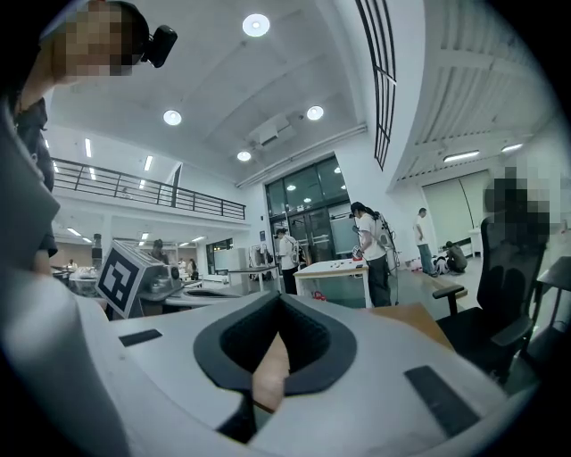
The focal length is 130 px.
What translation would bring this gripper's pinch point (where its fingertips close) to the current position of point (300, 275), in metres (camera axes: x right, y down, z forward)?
(0.261, 0.631, 1.735)

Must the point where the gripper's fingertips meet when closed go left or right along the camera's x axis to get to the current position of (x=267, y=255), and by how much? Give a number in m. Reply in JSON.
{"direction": "left", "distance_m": 0.604}

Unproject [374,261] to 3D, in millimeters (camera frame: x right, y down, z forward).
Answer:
(1110, 421, 1422)

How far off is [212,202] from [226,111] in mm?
3358

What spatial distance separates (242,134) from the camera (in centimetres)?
452.3

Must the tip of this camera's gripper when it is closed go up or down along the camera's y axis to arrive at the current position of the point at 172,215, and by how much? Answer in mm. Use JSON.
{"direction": "up", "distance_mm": 433}

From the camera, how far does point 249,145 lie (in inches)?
200.96

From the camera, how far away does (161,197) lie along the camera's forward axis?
3.622 metres

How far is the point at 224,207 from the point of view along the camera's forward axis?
560.8 cm

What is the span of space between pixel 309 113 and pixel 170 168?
19.792 ft

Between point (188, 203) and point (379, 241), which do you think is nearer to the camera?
point (379, 241)

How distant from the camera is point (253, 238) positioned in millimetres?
6185

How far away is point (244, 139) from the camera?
4.784m

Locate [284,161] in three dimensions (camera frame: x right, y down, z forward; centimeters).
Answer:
(8.0, -272.7, 526.1)

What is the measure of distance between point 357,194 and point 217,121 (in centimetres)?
544.2

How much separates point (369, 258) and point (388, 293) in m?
0.518

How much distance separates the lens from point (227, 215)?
18.391 ft

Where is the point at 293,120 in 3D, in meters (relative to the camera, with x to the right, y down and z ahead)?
(0.395, -3.893, 4.160)

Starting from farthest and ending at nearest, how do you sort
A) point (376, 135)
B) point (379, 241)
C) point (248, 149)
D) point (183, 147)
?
point (248, 149)
point (183, 147)
point (376, 135)
point (379, 241)

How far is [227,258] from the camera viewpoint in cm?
620.5

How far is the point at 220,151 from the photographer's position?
200.25 inches

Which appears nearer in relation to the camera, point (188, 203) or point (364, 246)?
point (364, 246)

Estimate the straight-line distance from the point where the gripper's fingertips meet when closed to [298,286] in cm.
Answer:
191.5

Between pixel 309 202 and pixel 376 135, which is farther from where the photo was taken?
pixel 309 202

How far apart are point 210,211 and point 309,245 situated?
4.126 m

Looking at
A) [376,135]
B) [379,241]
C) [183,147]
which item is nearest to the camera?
[379,241]

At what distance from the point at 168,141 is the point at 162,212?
265.2 centimetres
